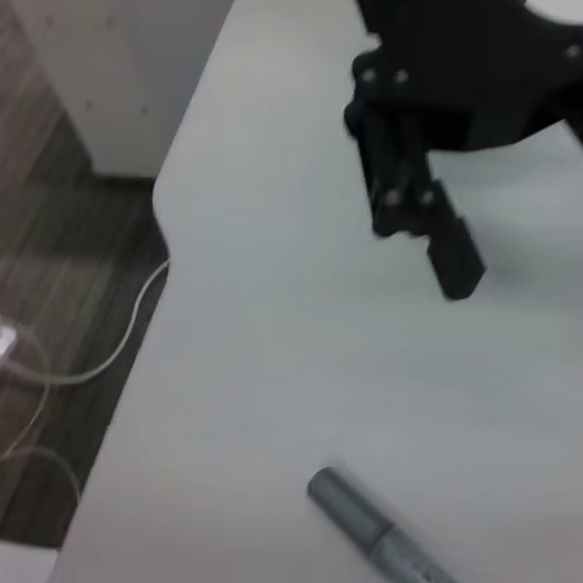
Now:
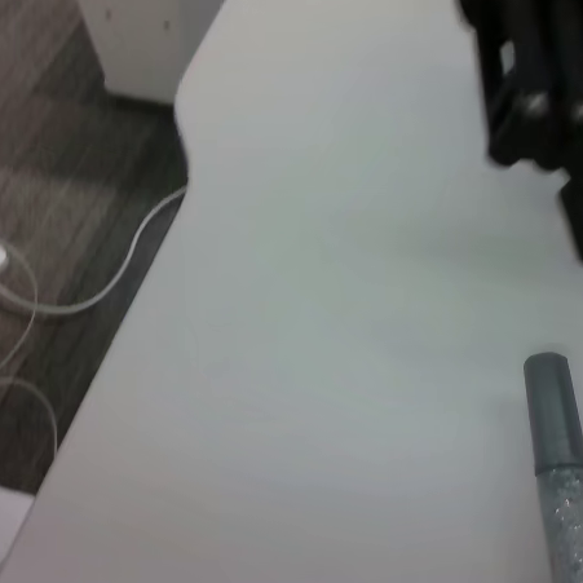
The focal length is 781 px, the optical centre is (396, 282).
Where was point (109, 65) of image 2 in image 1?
[95, 148]
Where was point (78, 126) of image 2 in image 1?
[72, 207]
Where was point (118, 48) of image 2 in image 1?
[102, 132]
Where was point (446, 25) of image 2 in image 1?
hidden
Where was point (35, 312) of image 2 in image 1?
[48, 383]
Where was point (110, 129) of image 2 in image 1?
[102, 207]
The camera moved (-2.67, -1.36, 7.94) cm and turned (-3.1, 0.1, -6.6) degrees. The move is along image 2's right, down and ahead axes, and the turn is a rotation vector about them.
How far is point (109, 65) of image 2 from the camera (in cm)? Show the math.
Same point in image 1: (95, 148)
Lens distortion: small
Without the rotation = (95, 148) rotated by (3.1, -0.1, 6.6) degrees = (110, 70)
Parallax in y = 70 - 65 = 5 px, too small to triangulate
Estimated depth ≈ 133.8 cm
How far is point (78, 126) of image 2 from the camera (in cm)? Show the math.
Same point in image 1: (72, 207)
Lens distortion: small
Without the rotation = (72, 207) rotated by (3.1, -0.1, 6.6) degrees = (81, 127)
Parallax in x = 81 - 78 = 3 px, too small to triangulate
Estimated depth ≈ 137.6 cm
